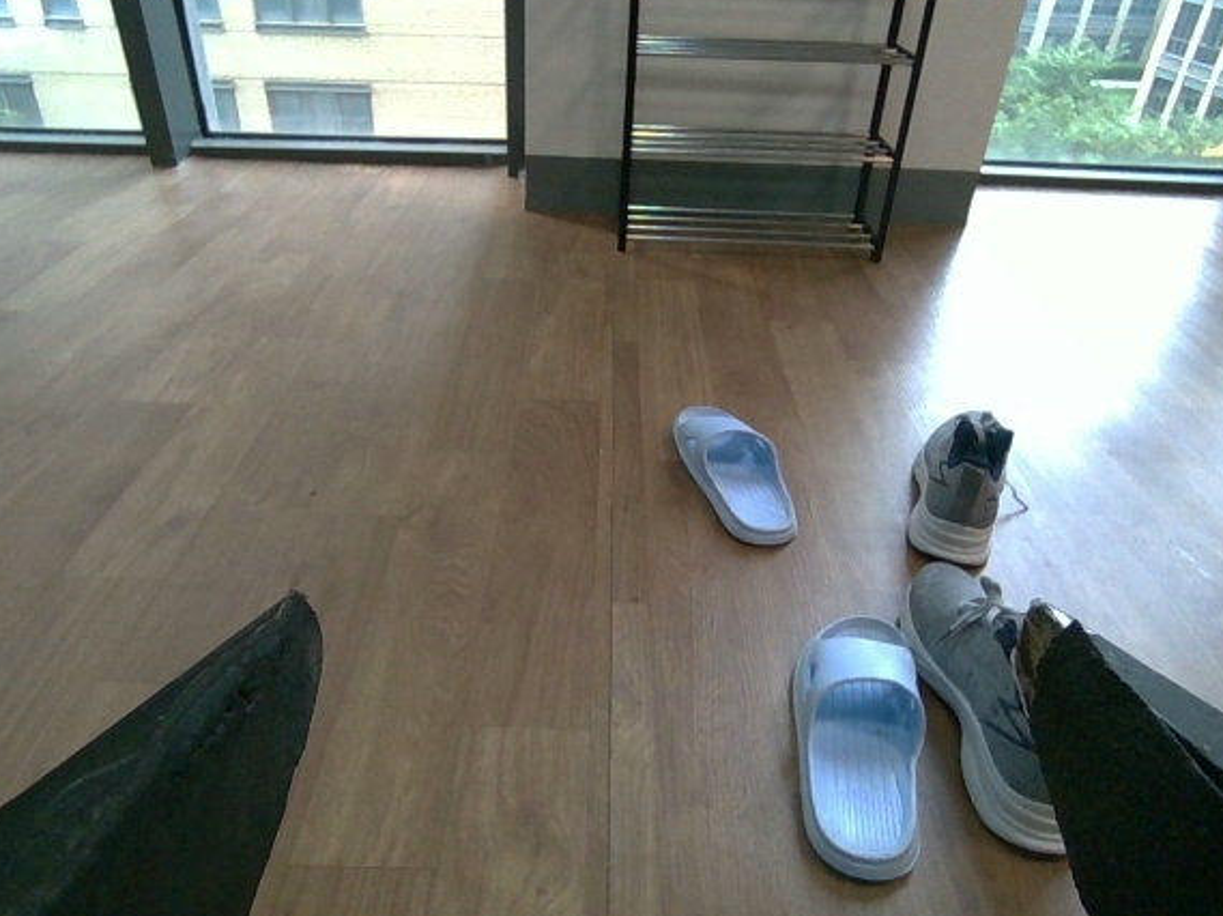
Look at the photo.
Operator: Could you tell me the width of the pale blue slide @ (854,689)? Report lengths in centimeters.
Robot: approx. 9.6 centimeters
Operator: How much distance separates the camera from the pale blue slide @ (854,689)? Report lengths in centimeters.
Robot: approx. 69.6 centimeters
